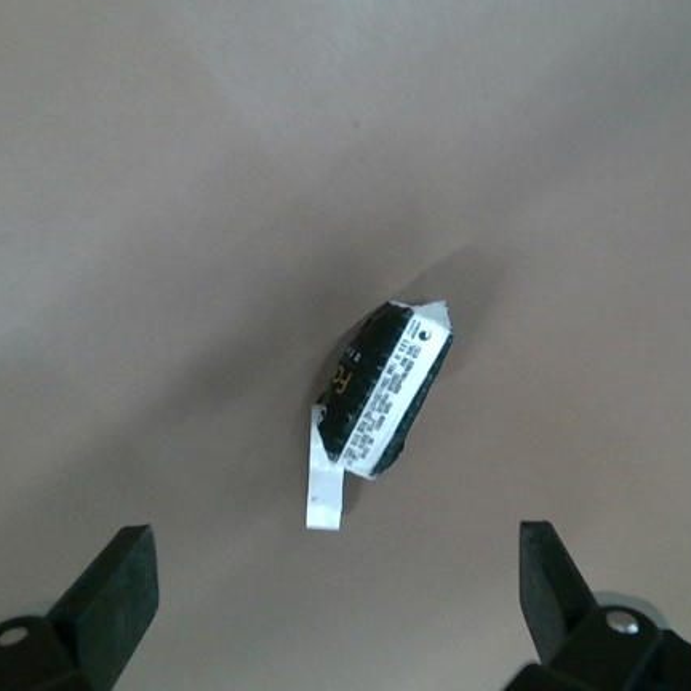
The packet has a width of 0.047 metres.
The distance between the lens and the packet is 0.274 metres.
